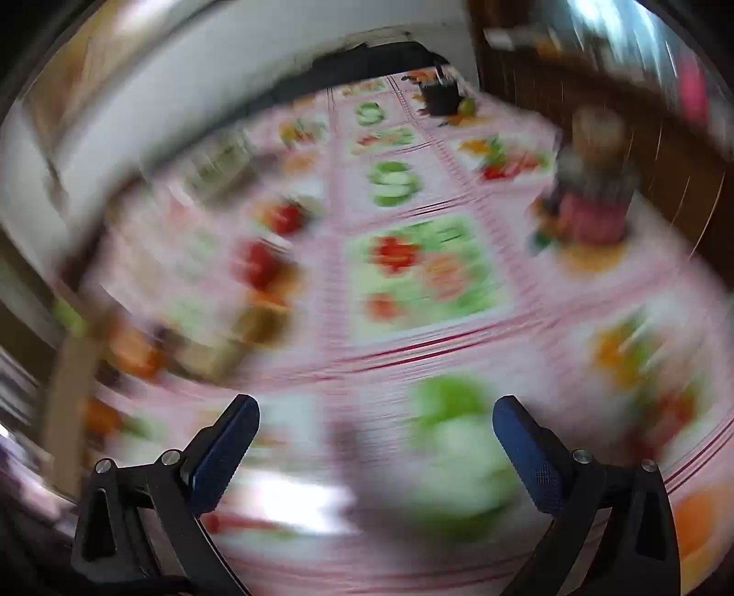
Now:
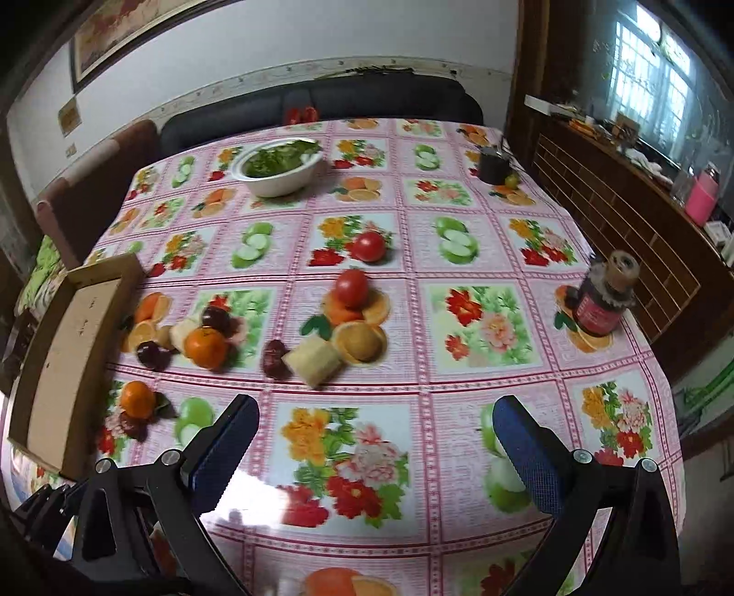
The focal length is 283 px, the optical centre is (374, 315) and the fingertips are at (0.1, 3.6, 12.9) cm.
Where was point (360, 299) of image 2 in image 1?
[267, 277]
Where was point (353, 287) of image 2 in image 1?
[258, 266]
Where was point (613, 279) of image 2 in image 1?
[588, 153]
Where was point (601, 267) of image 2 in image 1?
[570, 147]
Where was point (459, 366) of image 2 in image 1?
[387, 332]
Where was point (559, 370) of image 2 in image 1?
[544, 310]
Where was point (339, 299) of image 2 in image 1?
[250, 283]
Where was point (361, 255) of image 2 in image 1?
[283, 230]
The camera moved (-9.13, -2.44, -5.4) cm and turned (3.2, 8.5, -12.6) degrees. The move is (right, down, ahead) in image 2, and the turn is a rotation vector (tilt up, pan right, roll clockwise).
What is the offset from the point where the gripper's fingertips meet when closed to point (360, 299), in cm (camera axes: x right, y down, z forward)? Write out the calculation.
Match in image 1: (267, 277)
Lens distortion: small
Corrected for the turn = (267, 277) rotated by (-3.2, -8.5, 12.6) degrees = (227, 262)
Disparity in x = 227 - 360 = -133 px
Pixels from centre = 227 - 374 = -147 px
Depth = (focal length * move right - pixels from centre * move ahead) / disparity = (283 * (-9.13) - (-147) * (-5.4)) / (-133) = (-2583.79 - 793.8) / (-133) = -3377.59 / (-133) = 25.4 cm
Right of the camera = (x - centre x) * depth / focal length = (360 - 374) * 25.4 / 283 = -1.3 cm
Down from the camera = (y - centre y) * depth / focal length = (299 - 315) * 25.4 / 283 = -1.4 cm
Offset = (right, down, depth) - fingertips = (-1.3, -1.4, 25.4) - (0.1, 3.6, 12.9) = (-1.4, -5.0, 12.5) cm
Between the fingers? no
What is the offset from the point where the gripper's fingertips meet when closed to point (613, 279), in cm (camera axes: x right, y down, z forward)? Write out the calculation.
Match in image 1: (588, 153)
Lens distortion: too large to triangulate
Depth: about 18.0 cm
Right of the camera: about 20.9 cm
Down from the camera: about -3.2 cm
Offset = (right, down, depth) - fingertips = (20.9, -3.2, 18.0) - (0.1, 3.6, 12.9) = (20.8, -6.8, 5.1) cm
Between the fingers? no
